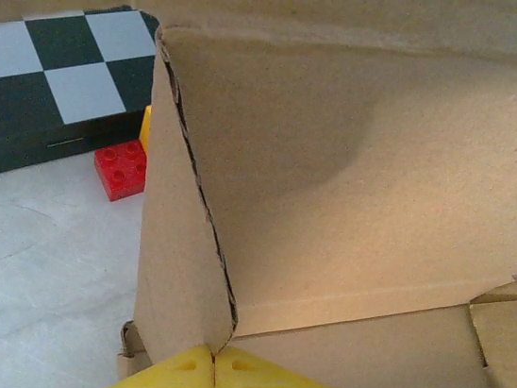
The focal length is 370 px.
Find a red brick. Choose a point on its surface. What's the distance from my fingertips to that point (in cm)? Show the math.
Where the fingertips would meet: at (214, 368), depth ≈ 9.3 cm
Red brick: at (121, 170), depth ≈ 24.6 cm
Ahead = object depth − fingertip depth = 24.6 − 9.3 = 15.3 cm
Right of the fingertips ≈ -6.1 cm
Down from the fingertips ≈ -7.3 cm
Straight-line distance = √(ahead² + right² + down²) = √(15.3² + (-6.1)² + (-7.3)²) = 18.0 cm
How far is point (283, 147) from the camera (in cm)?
10.9
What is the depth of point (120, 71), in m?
0.248
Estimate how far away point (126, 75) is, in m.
0.249
